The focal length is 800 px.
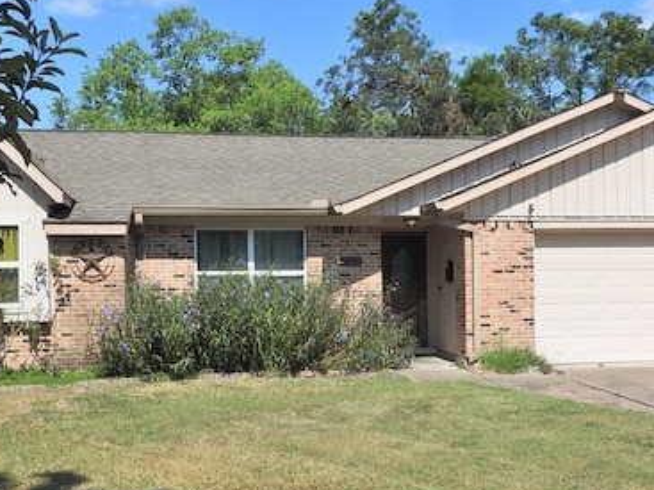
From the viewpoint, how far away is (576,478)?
233 inches

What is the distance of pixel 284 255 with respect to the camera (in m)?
14.1

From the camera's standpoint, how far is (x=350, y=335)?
41.3ft

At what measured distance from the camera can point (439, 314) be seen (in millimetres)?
14585

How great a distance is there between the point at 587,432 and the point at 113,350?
23.7 feet

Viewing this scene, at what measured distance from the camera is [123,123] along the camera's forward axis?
44001 mm

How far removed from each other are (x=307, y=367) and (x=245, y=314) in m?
1.26

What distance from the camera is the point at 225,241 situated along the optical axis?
14.1 meters

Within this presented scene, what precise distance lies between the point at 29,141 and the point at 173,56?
105ft

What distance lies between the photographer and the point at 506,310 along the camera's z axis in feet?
41.7

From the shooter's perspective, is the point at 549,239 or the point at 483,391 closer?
the point at 483,391

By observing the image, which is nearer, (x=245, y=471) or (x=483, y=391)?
(x=245, y=471)

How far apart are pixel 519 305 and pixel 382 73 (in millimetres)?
36929

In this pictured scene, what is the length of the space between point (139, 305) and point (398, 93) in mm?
37056

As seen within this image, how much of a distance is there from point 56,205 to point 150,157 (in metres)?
3.69

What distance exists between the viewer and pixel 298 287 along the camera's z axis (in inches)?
498

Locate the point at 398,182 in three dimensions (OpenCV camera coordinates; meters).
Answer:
(1.17, -1.02, 13.10)

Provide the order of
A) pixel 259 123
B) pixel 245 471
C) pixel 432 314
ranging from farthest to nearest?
pixel 259 123 > pixel 432 314 > pixel 245 471

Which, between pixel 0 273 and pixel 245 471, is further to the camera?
pixel 0 273

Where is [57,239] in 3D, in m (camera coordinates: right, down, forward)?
(-4.21, -0.07, 12.85)

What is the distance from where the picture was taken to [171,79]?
46.6 m

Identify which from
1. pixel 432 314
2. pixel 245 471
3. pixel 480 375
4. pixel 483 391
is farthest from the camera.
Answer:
pixel 432 314

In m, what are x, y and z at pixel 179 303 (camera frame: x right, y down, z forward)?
(-2.21, 0.89, 12.09)
